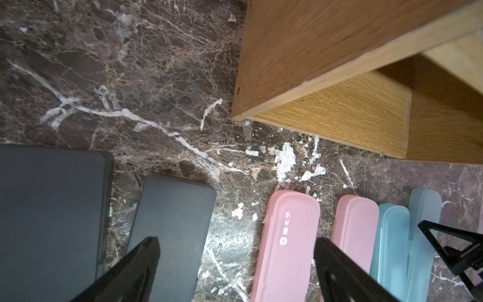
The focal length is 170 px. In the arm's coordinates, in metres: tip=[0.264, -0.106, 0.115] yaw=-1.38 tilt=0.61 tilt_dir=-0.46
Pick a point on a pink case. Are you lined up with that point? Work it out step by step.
Pink case: at (354, 231)
Where the gripper would land if lowered vertically: (206, 205)
Gap right in the picture ≈ 0.224 m
Gap up in the picture ≈ -0.064 m
Picture right, in the arm's axes = (cos(yaw), sin(yaw)) = (cos(-1.38), sin(-1.38)) = (0.190, -0.982)
Picture up, in the arm's axes = (-sin(yaw), cos(yaw)) = (0.982, 0.190)
Move = gap right × picture right + gap up × picture up = 0.224 × (0.190, -0.982) + (-0.064) × (0.982, 0.190) = (-0.020, -0.232) m
New position = tip + move = (0.264, -0.106) + (-0.020, -0.232) = (0.244, -0.338) m
Distance to move = √((-0.020)² + (-0.232)²) = 0.233 m
Lined up (within 0.02 m)? 0.233 ≥ 0.02, so no
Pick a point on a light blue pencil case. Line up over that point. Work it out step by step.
Light blue pencil case: at (391, 246)
Where the gripper would land if lowered vertically: (206, 205)
Gap right in the picture ≈ 0.310 m
Gap up in the picture ≈ -0.100 m
Picture right, in the arm's axes = (cos(yaw), sin(yaw)) = (cos(-1.38), sin(-1.38)) = (0.190, -0.982)
Picture up, in the arm's axes = (-sin(yaw), cos(yaw)) = (0.982, 0.190)
Move = gap right × picture right + gap up × picture up = 0.310 × (0.190, -0.982) + (-0.100) × (0.982, 0.190) = (-0.039, -0.323) m
New position = tip + move = (0.264, -0.106) + (-0.039, -0.323) = (0.225, -0.429) m
Distance to move = √((-0.039)² + (-0.323)²) = 0.325 m
Already lined up (within 0.02 m)? 0.325 ≥ 0.02, so no
